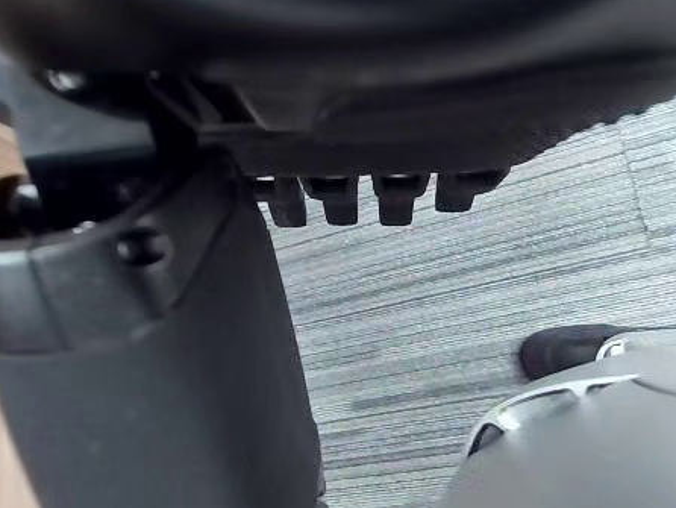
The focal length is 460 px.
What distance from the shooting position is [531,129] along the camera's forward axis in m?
0.063

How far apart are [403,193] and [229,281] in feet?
0.177

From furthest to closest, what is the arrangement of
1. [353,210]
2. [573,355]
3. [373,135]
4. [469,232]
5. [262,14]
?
[469,232], [573,355], [353,210], [373,135], [262,14]

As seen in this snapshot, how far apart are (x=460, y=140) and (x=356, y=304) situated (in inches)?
21.13

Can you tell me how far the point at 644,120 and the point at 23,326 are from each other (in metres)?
0.635

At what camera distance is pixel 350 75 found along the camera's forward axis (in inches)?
1.92

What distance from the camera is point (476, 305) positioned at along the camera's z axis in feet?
1.807

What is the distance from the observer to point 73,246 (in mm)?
46

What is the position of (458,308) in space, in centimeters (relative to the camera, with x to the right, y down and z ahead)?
(14.9, 6.8, 55.7)

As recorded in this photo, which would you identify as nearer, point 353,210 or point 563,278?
point 353,210

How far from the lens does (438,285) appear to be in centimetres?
56.9

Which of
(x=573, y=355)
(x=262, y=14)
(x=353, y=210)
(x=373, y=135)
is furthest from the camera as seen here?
(x=573, y=355)

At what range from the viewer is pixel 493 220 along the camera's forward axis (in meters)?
0.562

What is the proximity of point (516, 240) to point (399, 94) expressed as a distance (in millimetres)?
539

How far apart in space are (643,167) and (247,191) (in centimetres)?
57.9

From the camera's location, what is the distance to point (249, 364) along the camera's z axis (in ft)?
0.208

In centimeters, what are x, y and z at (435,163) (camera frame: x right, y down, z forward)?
(1.6, -1.5, 7.5)

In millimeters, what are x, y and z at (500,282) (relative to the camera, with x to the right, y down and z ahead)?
(197, 35, 547)

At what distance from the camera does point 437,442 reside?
538mm

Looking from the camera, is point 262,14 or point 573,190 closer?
point 262,14

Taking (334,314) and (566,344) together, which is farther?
(334,314)

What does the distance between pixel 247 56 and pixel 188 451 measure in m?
0.045

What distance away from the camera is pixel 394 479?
0.545 m
